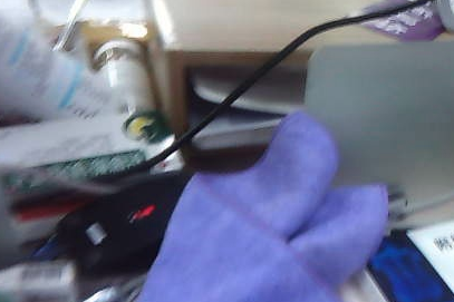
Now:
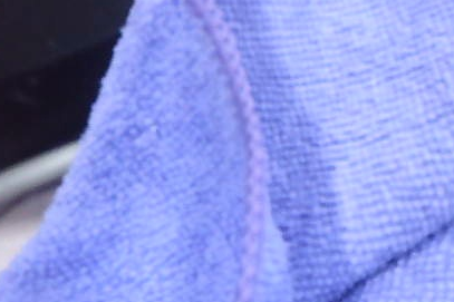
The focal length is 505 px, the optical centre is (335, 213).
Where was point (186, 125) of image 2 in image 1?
[227, 256]
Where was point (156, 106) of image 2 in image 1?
[219, 252]
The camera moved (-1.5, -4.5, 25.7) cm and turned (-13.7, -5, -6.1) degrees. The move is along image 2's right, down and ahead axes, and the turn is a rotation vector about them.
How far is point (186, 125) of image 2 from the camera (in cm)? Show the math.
Match in image 1: (227, 256)
Lens distortion: small
With the camera's turn undone = (227, 256) rotated by (13.7, 5, 6.1) degrees = (274, 126)
Shift in x = 274 - 186 = 88 px
Pixels from centre = 274 - 335 = -61 px
Depth = (focal length * move right - pixels from centre * move ahead) / shift = (505 * (-1.5) - (-61) * 25.7) / 88 = (-757.5 - (-1567.7)) / 88 = 810.2 / 88 = 9.2 cm
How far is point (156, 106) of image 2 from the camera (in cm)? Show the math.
Match in image 1: (219, 252)
Lens distortion: small
With the camera's turn undone = (219, 252) rotated by (13.7, 5, 6.1) degrees = (267, 121)
Shift in x = 267 - 156 = 111 px
Pixels from centre = 267 - 335 = -68 px
Depth = (focal length * move right - pixels from centre * move ahead) / shift = (505 * (-1.5) - (-68) * 25.7) / 111 = (-757.5 - (-1747.6)) / 111 = 990.1 / 111 = 8.9 cm
